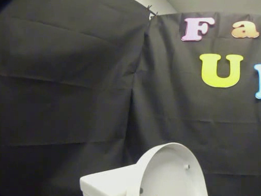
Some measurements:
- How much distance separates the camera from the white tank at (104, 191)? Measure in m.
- 0.274m
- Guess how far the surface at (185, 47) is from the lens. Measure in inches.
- 51.9in
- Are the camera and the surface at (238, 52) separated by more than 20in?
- Yep
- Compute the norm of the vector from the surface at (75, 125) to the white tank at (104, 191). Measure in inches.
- 31.0in
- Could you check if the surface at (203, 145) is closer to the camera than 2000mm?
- Yep
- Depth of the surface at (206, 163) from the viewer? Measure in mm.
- 942mm
